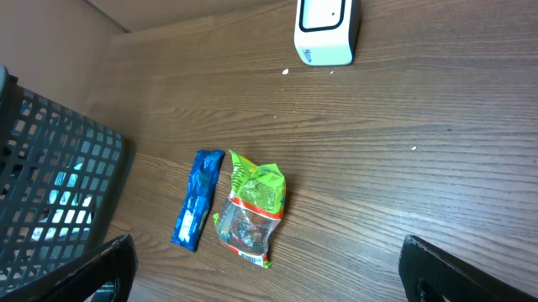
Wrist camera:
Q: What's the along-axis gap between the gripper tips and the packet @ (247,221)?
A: 0.249 metres
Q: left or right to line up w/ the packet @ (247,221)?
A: left
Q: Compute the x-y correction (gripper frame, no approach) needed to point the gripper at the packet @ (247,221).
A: 0.030 metres to the left / 0.191 metres down
